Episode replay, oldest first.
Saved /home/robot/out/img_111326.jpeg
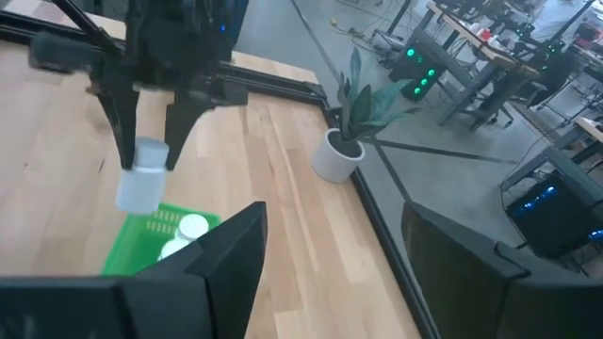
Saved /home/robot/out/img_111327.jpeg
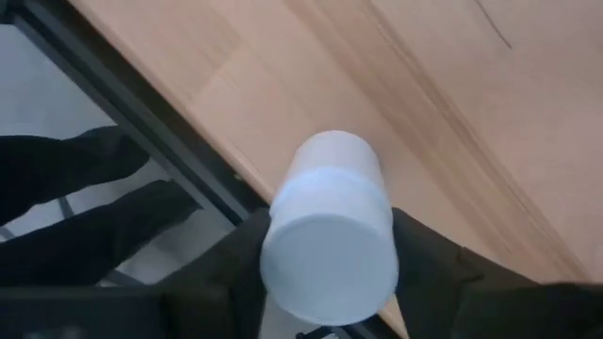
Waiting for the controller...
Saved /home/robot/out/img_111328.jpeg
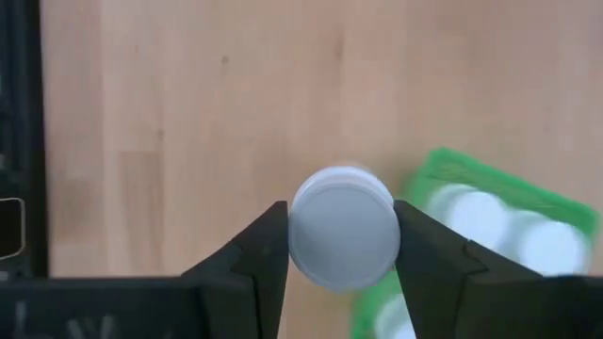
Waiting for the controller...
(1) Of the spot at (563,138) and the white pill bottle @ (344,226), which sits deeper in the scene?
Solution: spot at (563,138)
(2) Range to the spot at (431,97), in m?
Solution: 0.23
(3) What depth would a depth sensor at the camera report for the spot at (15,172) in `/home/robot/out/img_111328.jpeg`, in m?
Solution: 0.23
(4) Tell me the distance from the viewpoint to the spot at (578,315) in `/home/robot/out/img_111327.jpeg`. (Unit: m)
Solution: 0.03
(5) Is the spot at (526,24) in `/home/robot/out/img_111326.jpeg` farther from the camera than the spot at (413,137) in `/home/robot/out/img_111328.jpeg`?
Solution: yes
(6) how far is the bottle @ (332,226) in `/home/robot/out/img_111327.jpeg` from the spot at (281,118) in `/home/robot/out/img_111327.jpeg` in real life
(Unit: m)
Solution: 0.08
